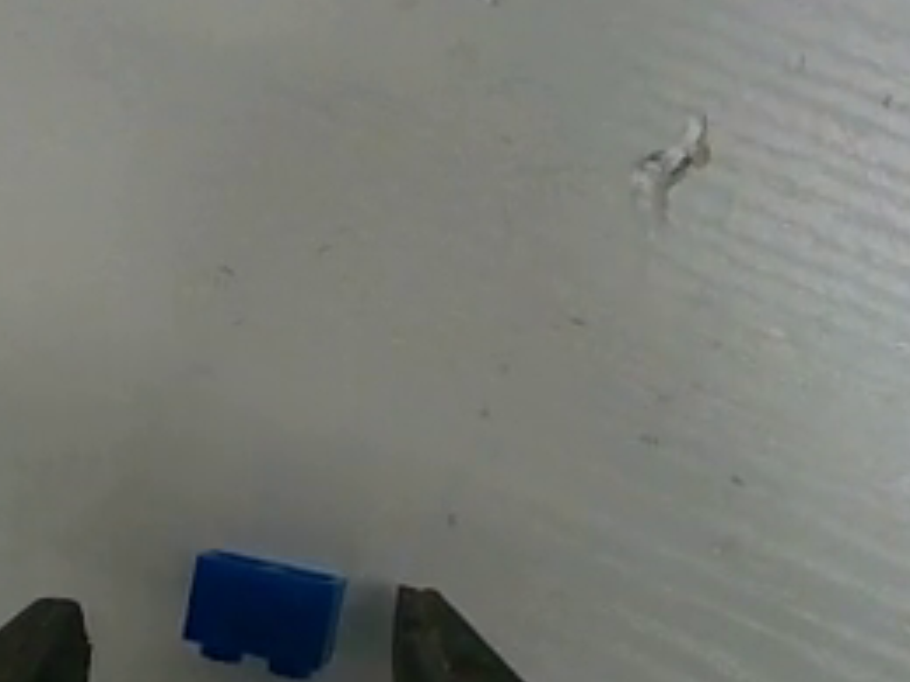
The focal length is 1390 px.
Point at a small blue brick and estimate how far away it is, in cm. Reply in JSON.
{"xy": [253, 610], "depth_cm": 15.3}
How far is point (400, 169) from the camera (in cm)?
15.5
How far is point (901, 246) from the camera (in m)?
0.144
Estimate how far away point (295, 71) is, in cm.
15.7
